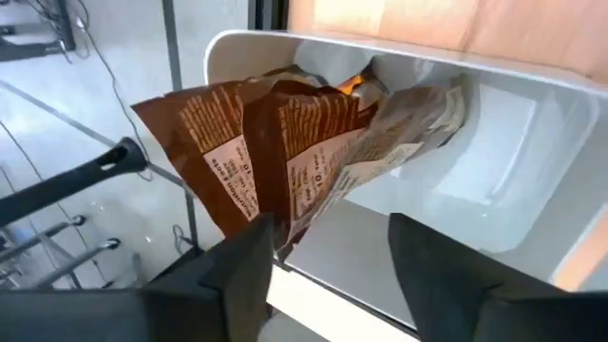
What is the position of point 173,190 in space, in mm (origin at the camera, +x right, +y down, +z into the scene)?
(-889, 108, 2049)

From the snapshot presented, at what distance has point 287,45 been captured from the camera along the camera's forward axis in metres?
0.201

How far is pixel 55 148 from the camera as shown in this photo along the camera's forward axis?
9.003 feet

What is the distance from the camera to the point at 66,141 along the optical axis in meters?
2.554

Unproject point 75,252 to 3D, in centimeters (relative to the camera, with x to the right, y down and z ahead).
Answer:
(-261.1, 88.0, 344.0)

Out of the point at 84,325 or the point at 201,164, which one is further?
the point at 201,164

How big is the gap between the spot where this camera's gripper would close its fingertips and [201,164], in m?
0.071

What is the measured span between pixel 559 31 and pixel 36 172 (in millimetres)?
4398

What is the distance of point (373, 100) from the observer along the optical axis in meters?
0.159

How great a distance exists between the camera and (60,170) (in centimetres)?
293.3

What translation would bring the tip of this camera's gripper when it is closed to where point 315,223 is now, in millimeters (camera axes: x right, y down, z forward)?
(-3, 18, 120)

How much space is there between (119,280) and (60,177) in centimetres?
205.2

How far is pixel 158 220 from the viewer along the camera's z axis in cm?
237.4

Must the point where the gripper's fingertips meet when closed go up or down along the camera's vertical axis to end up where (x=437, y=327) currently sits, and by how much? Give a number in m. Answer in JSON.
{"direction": "down", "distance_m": 0.017}

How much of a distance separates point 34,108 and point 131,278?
5.759 ft

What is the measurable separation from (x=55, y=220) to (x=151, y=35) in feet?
9.387

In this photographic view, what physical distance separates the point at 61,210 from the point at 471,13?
430.4 centimetres

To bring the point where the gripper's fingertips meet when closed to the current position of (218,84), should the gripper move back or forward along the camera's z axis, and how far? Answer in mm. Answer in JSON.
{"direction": "forward", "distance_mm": 43}

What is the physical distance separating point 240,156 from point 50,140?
3.426 metres

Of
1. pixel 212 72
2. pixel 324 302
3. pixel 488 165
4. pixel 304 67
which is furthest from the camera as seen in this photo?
pixel 324 302

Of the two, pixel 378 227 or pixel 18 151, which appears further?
pixel 18 151

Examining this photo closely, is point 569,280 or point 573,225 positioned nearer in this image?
point 573,225

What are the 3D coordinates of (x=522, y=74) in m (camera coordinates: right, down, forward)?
(0.083, -0.038, 0.117)

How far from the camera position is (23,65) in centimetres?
231.2

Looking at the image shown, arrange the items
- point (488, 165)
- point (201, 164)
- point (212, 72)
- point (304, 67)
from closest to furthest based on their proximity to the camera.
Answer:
point (201, 164)
point (212, 72)
point (488, 165)
point (304, 67)

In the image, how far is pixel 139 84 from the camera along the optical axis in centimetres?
171.3

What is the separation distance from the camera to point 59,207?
11.126ft
